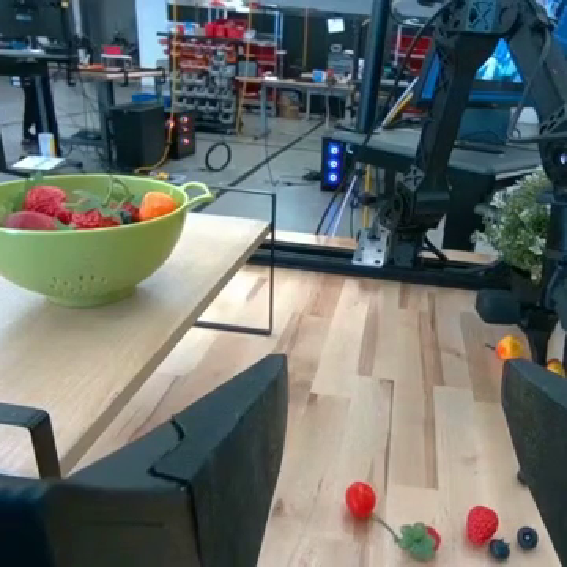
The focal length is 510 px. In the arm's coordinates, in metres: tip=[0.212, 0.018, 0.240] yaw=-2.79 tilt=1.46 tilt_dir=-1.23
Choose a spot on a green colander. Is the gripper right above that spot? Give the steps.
Green colander: at (79, 237)
Where the gripper would land: below the image
Error right in the image ≈ -0.170 m
Error up in the image ≈ 0.198 m
Image right, in the arm's axes = (cos(yaw), sin(yaw)) = (cos(-2.79), sin(-2.79)) = (-0.939, -0.344)
Image up, in the arm's axes = (-sin(yaw), cos(yaw)) = (0.344, -0.939)
Move = error right · image right + error up · image up = -0.170 · (-0.939, -0.344) + 0.198 · (0.344, -0.939) = (0.228, -0.127) m
New position = tip + move = (0.212, 0.018) + (0.228, -0.127) = (0.440, -0.109) m
Distance to move = √(0.228² + (-0.127)²) = 0.261 m
Lined up (within 0.02 m)? 0.261 ≥ 0.02, so no
